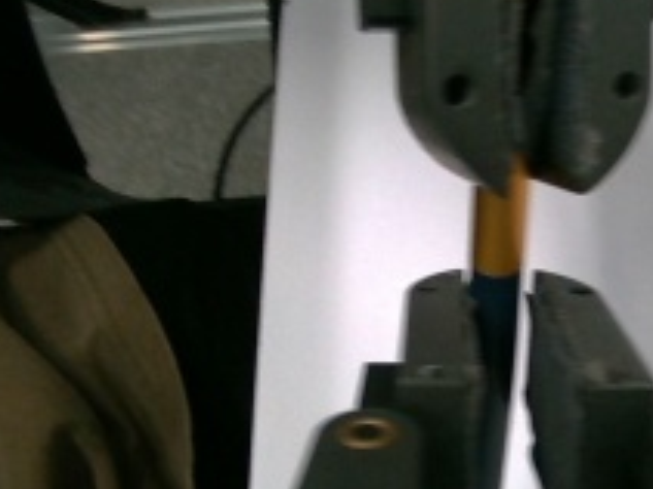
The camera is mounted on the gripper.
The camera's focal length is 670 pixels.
Question: In this picture, how far from the camera is the surface at (x=314, y=168)?
Answer: It's 0.234 m away.

Question: 0.5 m — is the surface at (x=283, y=230) closer than that to the camera?
Answer: yes

Question: So how much further back is the surface at (x=205, y=97) than the surface at (x=651, y=119), then?
Answer: About 0.929 m further away.

Question: Tell me the distance from the viewpoint to the surface at (x=341, y=150).
Answer: Roughly 0.236 m from the viewpoint.

Question: Estimate how far from the lens the surface at (x=199, y=478) is.
Answer: It's 0.285 m away.

Question: please estimate depth for the surface at (x=453, y=193)
Answer: That's 0.218 m.

